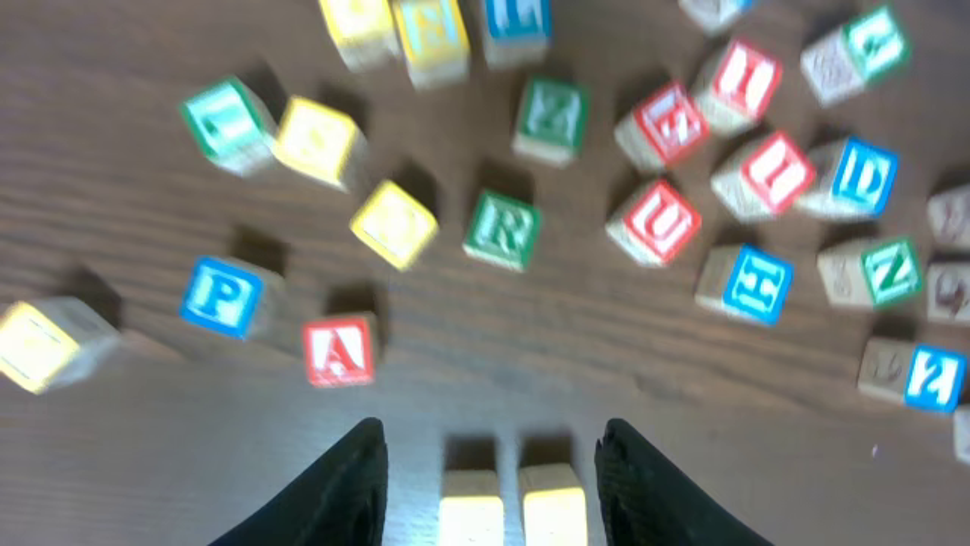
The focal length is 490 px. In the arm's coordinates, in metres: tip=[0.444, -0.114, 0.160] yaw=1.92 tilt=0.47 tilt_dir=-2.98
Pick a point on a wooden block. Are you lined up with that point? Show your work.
Wooden block: pixel (58, 335)
Where the gripper would land: (456, 339)
Offset right in the picture: about -0.179 m
Offset up in the picture: about 0.005 m
Picture right, in the arm's axes = (cos(yaw), sin(yaw)) = (cos(1.92), sin(1.92)) = (-0.342, 0.940)
Picture up, in the arm's axes = (-sin(yaw), cos(yaw)) = (-0.940, -0.342)
Move = offset right * picture right + offset up * picture up = -0.179 * (-0.342, 0.940) + 0.005 * (-0.940, -0.342) = (0.057, -0.170) m
New position = tip + move = (0.444, -0.114) + (0.057, -0.170) = (0.501, -0.284) m
Length of the move = sqrt(0.057^2 + (-0.170)^2) = 0.179 m
Lined up (within 0.02 m)? 0.179 >= 0.02, so no
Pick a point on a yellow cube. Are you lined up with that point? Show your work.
Yellow cube: pixel (322, 143)
Where the gripper would land: (456, 339)
Offset right in the picture: about -0.064 m
Offset up in the picture: about 0.094 m
Picture right, in the arm's axes = (cos(yaw), sin(yaw)) = (cos(1.92), sin(1.92)) = (-0.342, 0.940)
Picture up, in the arm's axes = (-sin(yaw), cos(yaw)) = (-0.940, -0.342)
Move = offset right * picture right + offset up * picture up = -0.064 * (-0.342, 0.940) + 0.094 * (-0.940, -0.342) = (-0.066, -0.092) m
New position = tip + move = (0.444, -0.114) + (-0.066, -0.092) = (0.378, -0.206) m
Length of the move = sqrt((-0.066)^2 + (-0.092)^2) = 0.113 m
Lined up (within 0.02 m)? 0.113 >= 0.02, so no
